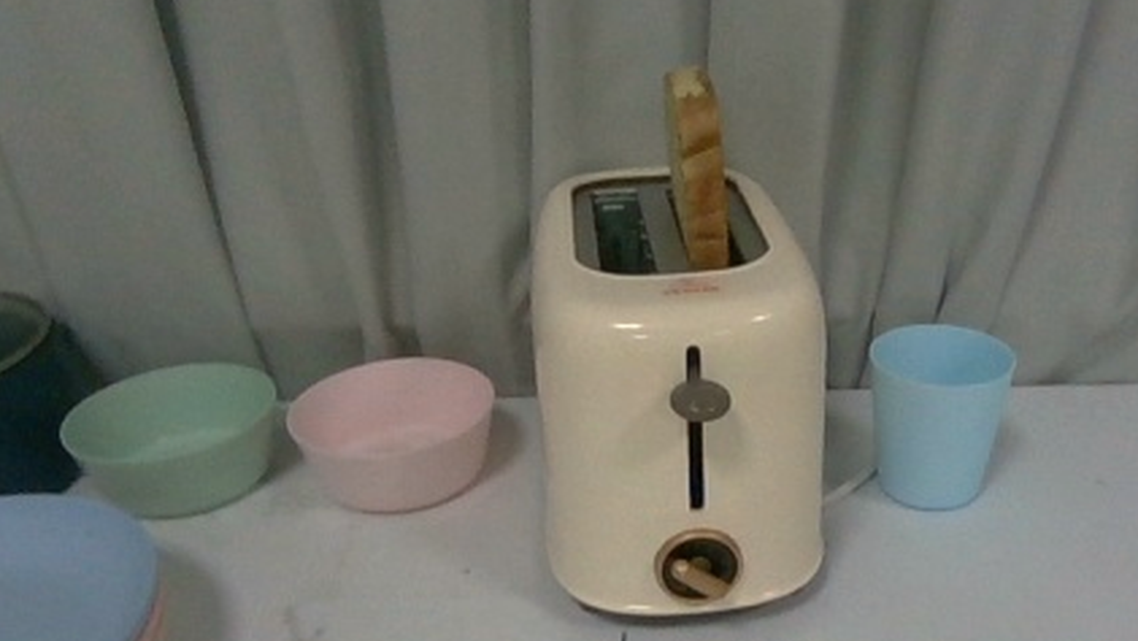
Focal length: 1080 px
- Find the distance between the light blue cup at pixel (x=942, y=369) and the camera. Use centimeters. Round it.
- 61 centimeters.
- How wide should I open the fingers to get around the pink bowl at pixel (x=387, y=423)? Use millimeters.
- 114 millimeters.
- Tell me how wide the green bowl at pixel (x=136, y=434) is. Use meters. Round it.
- 0.12 meters.
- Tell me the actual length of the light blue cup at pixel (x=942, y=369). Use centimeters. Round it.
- 10 centimeters.
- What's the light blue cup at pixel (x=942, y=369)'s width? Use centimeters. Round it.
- 7 centimeters.
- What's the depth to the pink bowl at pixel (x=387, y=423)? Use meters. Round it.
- 0.67 meters.
